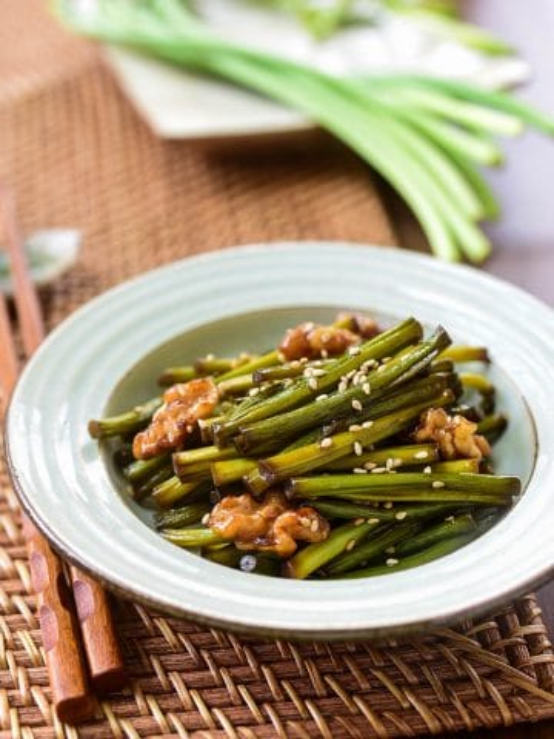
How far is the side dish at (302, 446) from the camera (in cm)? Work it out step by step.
Edge pixels: (134, 501), (495, 389)
Actual size ≈ 13.2 cm
Apparent size = sqrt((495 - 134)^2 + (501 - 389)^2) = 378 px
Focal length ≈ 1790 px
Depth = focal length * actual size / apparent size = 1790 * 13.2 / 378 = 62.5 cm
